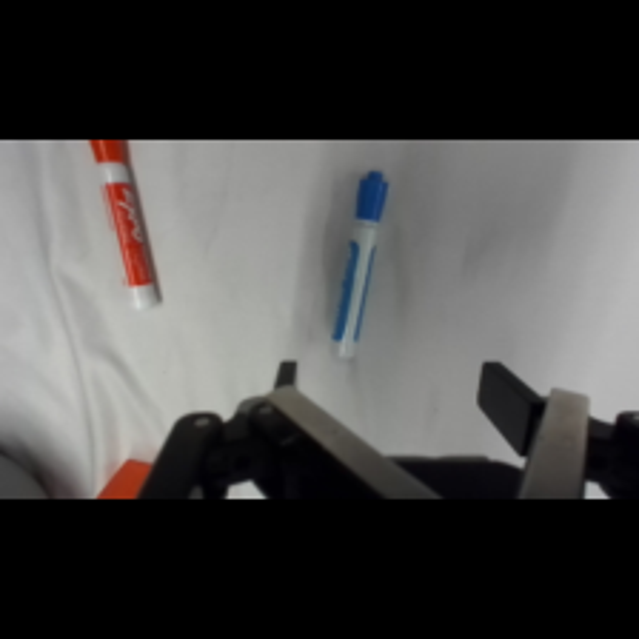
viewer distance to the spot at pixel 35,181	221 mm.
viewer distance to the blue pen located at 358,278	224 mm.
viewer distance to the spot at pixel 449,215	230 mm.
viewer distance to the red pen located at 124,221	218 mm.
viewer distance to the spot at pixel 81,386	258 mm.
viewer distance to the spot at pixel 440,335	248 mm.
